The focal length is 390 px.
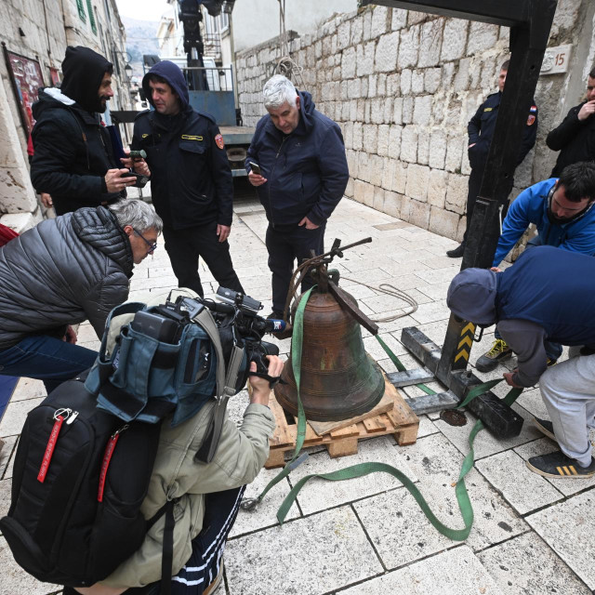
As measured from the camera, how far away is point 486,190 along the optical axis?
2.42m

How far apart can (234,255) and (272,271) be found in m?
2.22

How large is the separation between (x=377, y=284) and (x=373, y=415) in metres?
2.57

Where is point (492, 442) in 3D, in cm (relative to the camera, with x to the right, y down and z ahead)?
(127, 95, 255)

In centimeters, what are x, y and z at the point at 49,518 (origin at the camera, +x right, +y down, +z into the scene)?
(-64, 57, 101)

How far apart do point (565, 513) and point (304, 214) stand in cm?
266

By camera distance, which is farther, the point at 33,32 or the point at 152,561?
the point at 33,32

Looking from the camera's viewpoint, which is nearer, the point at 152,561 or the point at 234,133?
the point at 152,561

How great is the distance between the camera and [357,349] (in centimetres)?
246

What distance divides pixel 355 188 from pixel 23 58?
20.4ft

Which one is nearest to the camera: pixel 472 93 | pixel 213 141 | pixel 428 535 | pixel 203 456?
pixel 203 456

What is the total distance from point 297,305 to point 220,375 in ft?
4.29

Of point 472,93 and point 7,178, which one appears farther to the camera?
point 472,93

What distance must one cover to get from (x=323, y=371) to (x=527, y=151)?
13.3 feet

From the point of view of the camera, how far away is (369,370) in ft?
8.43

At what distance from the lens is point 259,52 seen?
12969 mm

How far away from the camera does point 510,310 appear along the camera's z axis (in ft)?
6.84

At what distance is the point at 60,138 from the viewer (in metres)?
2.68

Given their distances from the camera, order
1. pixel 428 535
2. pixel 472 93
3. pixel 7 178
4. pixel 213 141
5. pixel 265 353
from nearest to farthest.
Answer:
pixel 265 353
pixel 428 535
pixel 213 141
pixel 7 178
pixel 472 93

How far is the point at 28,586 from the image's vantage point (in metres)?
1.79

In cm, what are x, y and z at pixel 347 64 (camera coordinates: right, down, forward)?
(103, -484, 809)

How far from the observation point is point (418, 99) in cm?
639

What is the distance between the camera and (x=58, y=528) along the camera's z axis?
3.30ft
